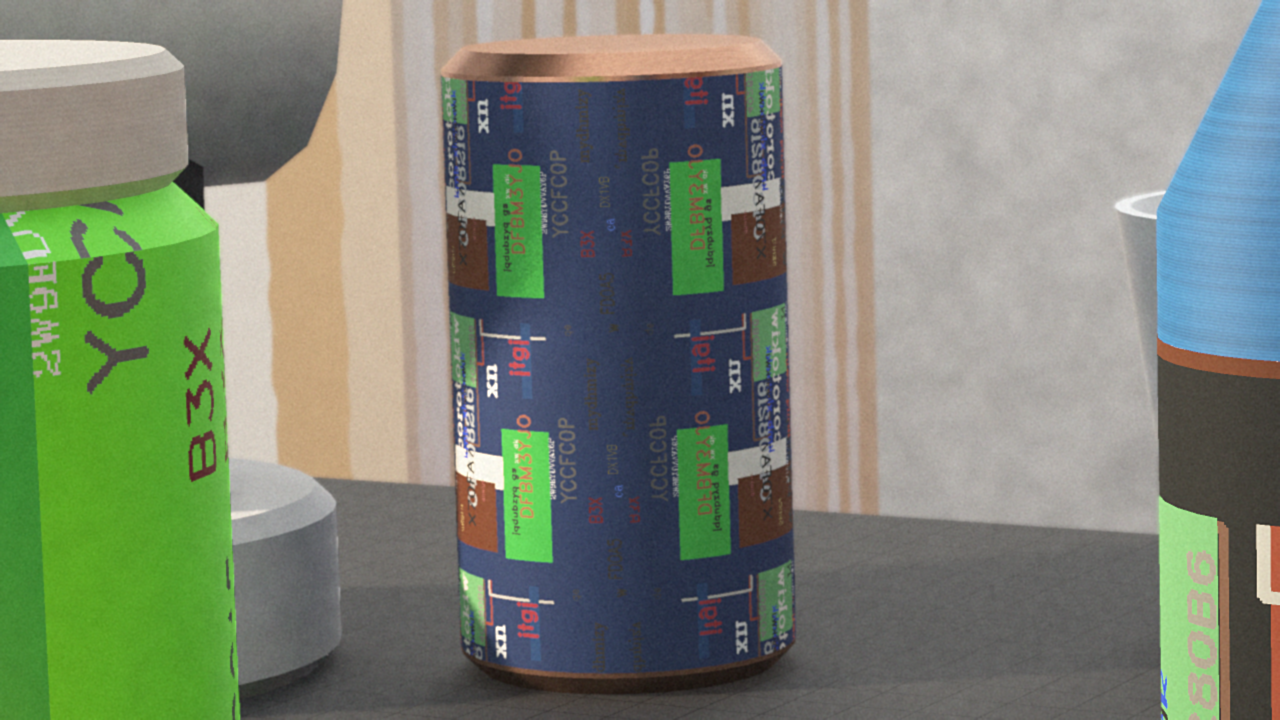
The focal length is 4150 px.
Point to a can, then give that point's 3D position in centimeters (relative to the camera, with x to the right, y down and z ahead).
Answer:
(620, 360), at (-0.4, 0.0, 77.7)

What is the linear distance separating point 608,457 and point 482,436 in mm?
28

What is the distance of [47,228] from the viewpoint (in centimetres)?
43.9

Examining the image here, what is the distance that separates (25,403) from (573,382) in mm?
347

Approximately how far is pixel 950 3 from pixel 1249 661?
3530 millimetres

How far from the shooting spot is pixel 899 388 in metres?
4.08

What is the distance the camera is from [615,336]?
0.78 m

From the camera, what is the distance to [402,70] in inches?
84.29

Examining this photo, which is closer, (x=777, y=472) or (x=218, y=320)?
(x=218, y=320)

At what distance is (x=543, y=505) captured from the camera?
0.79m

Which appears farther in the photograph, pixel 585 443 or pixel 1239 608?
pixel 585 443

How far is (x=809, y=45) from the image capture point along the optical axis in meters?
2.53

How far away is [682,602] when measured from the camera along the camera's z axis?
785 mm

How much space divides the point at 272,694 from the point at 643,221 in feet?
0.39

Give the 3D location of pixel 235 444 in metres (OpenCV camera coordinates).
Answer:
(-0.216, 0.045, 2.214)

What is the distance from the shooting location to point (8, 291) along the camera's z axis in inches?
17.05

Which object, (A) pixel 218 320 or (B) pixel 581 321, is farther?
(B) pixel 581 321

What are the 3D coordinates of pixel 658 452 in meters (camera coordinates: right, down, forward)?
(0.003, 0.017, 0.780)
